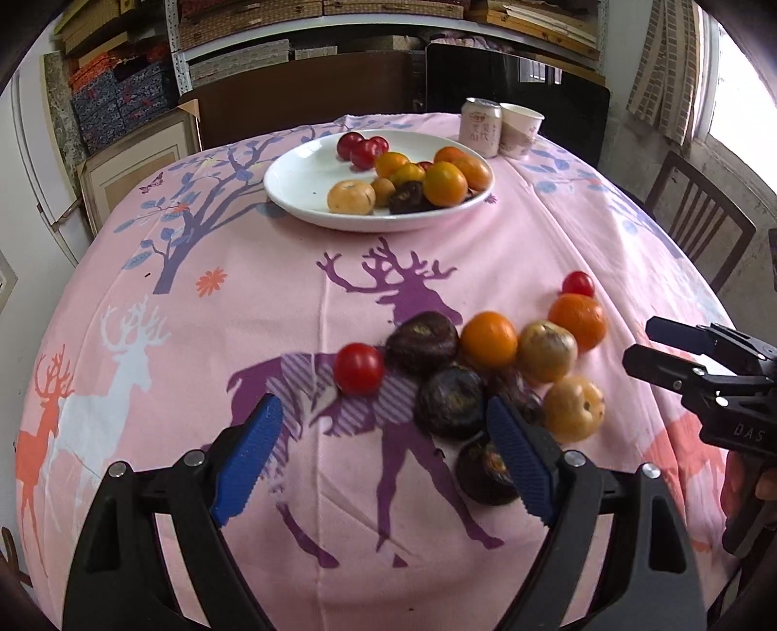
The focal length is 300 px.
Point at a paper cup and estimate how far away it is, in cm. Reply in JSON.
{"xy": [522, 124], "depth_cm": 34.3}
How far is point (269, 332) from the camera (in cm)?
19.9
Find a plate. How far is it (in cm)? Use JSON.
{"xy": [300, 180], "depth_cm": 31.9}
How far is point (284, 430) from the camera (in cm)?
16.0
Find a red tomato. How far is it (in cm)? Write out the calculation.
Pixel: (357, 362)
Edge pixels: (359, 343), (359, 395)
Size in the image = 395 − 343 = 52 px
Real size ≈ 2.9 cm
Distance from the camera = focal length × real size / size in the image = 300 × 2.9 / 52 = 16.7 cm
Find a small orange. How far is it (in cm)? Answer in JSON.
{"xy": [576, 312], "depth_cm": 16.8}
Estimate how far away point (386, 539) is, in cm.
12.2
